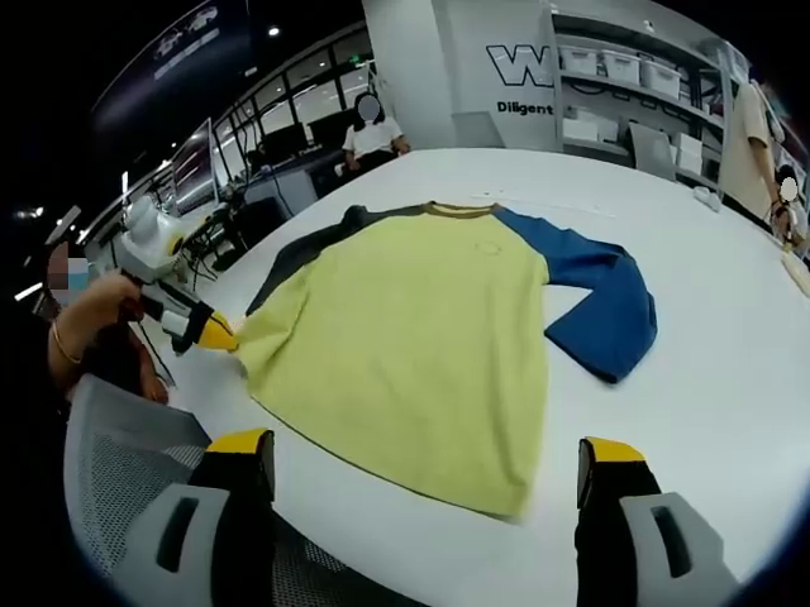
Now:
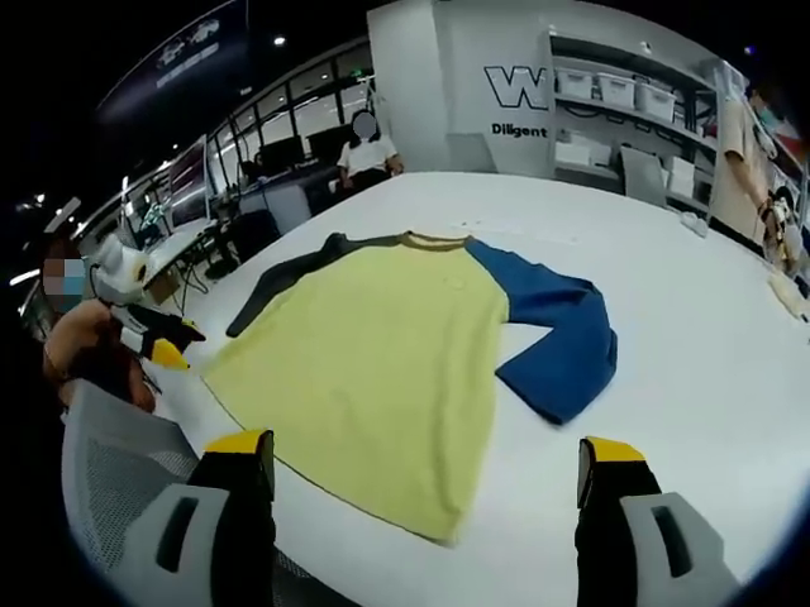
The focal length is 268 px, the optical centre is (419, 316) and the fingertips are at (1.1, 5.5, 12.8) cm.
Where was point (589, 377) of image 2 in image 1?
[635, 337]
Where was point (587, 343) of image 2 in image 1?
[628, 304]
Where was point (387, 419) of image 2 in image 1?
[435, 387]
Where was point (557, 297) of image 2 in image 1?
[592, 260]
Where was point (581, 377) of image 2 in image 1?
[627, 337]
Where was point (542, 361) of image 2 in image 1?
[587, 321]
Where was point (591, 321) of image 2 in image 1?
[628, 284]
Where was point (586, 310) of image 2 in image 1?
[622, 273]
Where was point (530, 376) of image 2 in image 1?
[579, 335]
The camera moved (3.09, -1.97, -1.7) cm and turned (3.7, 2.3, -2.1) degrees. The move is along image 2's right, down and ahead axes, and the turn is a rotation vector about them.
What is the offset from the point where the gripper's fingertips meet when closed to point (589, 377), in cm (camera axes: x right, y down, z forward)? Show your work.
In image 1: (635, 337)
Lens distortion: too large to triangulate
Depth ≈ 21.6 cm
Right of the camera ≈ 16.3 cm
Down from the camera ≈ 5.9 cm
Offset = (right, down, depth) - fingertips = (16.3, 5.9, 21.6) - (1.1, 5.5, 12.8) = (15.2, 0.4, 8.8) cm
If I closed now, would that point be between the fingertips? no
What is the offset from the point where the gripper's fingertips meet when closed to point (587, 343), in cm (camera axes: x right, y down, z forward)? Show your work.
In image 1: (628, 304)
Lens distortion: too large to triangulate
Depth ≈ 24.6 cm
Right of the camera ≈ 18.1 cm
Down from the camera ≈ 2.9 cm
Offset = (right, down, depth) - fingertips = (18.1, 2.9, 24.6) - (1.1, 5.5, 12.8) = (17.0, -2.6, 11.8) cm
If I closed now, would that point be between the fingertips? no
